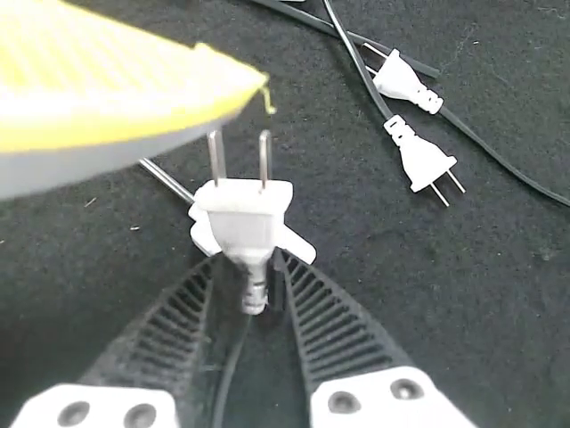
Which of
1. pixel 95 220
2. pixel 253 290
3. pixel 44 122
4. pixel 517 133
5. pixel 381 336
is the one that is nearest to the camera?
pixel 44 122

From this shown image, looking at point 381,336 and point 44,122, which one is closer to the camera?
point 44,122

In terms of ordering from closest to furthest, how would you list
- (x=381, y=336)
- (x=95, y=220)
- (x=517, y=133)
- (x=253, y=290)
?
(x=381, y=336) < (x=253, y=290) < (x=95, y=220) < (x=517, y=133)

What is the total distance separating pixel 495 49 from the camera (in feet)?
0.791

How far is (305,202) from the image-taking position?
0.196 metres

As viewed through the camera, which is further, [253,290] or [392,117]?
[392,117]

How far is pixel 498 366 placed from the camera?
191 millimetres

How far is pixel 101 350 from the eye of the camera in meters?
0.165

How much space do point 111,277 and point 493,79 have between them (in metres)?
0.229

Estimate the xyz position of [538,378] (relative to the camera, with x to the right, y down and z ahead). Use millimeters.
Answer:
(123, 81, 193)

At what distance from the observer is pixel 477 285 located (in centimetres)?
20.0

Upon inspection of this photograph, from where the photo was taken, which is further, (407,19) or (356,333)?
(407,19)

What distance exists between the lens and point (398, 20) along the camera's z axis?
9.20 inches

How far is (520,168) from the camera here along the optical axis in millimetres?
222

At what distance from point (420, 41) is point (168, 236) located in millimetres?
177

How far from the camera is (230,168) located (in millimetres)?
193

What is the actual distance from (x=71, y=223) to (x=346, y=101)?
14.5cm

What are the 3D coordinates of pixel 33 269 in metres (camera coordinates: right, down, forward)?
(-0.102, 0.025, 0.167)

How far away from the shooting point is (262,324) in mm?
178

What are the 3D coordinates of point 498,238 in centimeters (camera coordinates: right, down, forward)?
(11.2, 1.6, 20.9)

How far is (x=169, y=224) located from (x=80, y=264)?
1.55 inches

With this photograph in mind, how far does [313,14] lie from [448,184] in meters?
0.117

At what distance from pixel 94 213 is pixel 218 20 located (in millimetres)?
117
